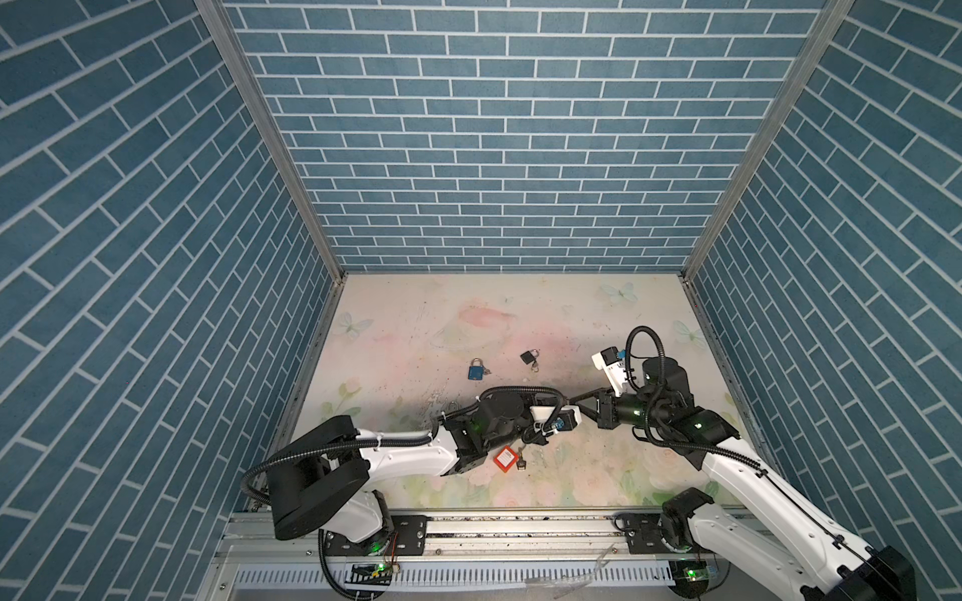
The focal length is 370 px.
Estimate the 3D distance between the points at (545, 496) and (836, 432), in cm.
59.6
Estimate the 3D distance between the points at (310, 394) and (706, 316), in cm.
119.7
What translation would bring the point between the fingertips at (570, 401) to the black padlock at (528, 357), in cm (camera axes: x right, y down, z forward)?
-6.7, -5.4, 26.9
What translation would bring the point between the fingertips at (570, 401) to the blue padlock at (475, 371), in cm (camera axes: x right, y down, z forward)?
-21.1, -2.1, 23.6
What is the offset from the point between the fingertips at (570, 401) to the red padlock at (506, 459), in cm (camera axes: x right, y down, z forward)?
-13.1, 15.1, 8.1
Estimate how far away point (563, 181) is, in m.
1.013
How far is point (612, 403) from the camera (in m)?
0.669
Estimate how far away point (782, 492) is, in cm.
47.9
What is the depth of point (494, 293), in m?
1.193
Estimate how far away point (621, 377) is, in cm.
70.3
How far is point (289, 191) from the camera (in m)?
0.995
